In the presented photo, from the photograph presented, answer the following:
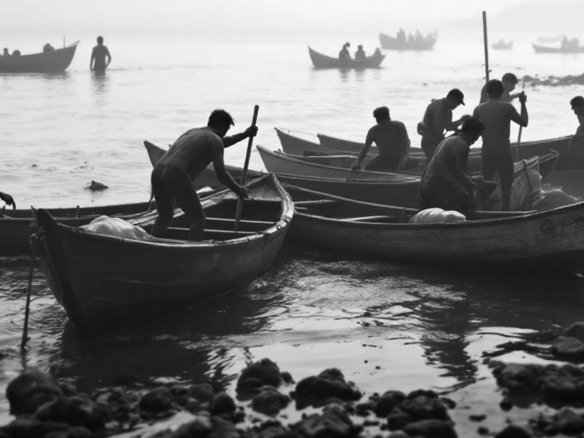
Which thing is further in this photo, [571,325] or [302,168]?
[302,168]

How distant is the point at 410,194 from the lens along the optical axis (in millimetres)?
12479

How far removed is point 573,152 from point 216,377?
11.3m

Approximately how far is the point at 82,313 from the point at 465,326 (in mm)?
3281

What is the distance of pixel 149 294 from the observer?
7914 mm

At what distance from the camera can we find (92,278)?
7.38 metres

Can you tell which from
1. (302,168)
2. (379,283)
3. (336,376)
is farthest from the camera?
(302,168)

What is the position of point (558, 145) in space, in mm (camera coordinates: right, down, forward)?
(4594, -1266, 16332)

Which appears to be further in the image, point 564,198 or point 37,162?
point 37,162

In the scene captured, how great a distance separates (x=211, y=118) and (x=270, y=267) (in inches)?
77.2

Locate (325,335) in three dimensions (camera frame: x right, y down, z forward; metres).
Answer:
(0.28, 0.99, 7.96)

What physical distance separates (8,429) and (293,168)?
932 centimetres

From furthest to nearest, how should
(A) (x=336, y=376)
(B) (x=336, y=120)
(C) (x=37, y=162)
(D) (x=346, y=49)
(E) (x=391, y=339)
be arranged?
1. (D) (x=346, y=49)
2. (B) (x=336, y=120)
3. (C) (x=37, y=162)
4. (E) (x=391, y=339)
5. (A) (x=336, y=376)

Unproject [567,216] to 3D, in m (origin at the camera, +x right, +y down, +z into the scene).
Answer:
(2.66, -0.02, 9.16)

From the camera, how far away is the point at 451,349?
25.0 ft

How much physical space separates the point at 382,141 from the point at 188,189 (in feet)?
16.7

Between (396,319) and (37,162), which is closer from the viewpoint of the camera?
(396,319)

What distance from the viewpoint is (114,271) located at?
7.49 metres

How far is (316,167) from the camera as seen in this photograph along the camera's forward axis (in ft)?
45.5

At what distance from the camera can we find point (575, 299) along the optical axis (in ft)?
29.8

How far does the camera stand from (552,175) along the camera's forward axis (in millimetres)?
16646

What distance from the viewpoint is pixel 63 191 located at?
16219 millimetres

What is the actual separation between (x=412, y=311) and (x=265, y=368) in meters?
2.36
